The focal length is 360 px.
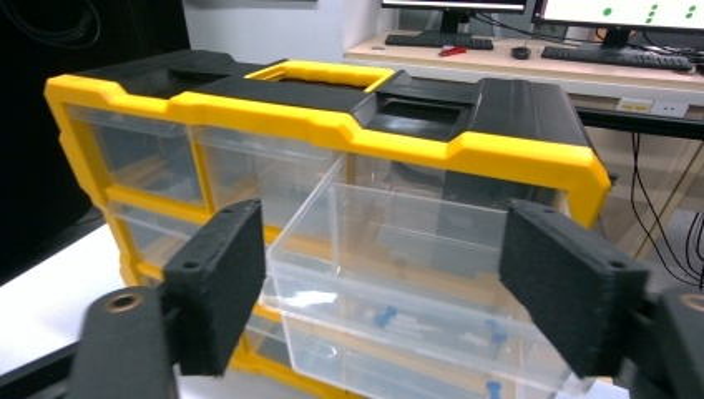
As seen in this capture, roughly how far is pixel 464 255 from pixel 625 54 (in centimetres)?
159.2

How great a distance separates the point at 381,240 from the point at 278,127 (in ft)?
0.306

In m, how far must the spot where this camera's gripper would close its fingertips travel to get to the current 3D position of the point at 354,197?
0.082

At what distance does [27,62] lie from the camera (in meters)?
1.156

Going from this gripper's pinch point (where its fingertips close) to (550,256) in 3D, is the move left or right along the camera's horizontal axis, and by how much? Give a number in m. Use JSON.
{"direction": "right", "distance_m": 0.034}

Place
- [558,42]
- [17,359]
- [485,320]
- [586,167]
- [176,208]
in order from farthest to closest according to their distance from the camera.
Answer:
1. [558,42]
2. [17,359]
3. [176,208]
4. [586,167]
5. [485,320]

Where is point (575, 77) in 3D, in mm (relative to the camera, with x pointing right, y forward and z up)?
(715, 1140, 389)

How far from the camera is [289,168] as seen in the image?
0.808 ft

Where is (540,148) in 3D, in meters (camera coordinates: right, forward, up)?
(0.092, 0.174, 0.025)

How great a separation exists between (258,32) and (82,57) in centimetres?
63.0

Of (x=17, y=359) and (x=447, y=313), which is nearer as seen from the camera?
(x=447, y=313)

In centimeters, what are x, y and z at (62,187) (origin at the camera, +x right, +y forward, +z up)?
(-109.4, 135.6, 4.7)

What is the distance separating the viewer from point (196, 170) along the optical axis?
0.280 metres

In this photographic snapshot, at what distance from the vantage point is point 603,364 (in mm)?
66

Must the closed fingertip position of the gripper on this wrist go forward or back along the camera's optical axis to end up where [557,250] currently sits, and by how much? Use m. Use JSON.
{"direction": "back", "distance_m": 0.038}

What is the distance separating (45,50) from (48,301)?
1106 mm

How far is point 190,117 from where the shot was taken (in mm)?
241

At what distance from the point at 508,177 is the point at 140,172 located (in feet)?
0.967

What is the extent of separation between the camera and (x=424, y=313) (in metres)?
0.118

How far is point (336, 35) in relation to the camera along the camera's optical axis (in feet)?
4.452

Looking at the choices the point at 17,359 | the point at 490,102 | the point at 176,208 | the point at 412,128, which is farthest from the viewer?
the point at 17,359

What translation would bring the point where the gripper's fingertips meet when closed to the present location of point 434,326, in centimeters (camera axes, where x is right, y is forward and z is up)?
(1.8, 0.6, -3.5)

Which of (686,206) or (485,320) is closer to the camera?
(485,320)

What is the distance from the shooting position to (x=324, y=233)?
0.652ft

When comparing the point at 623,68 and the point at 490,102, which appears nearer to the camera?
the point at 490,102

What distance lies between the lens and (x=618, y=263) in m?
0.064

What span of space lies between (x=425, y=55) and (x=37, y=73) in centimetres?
132.4
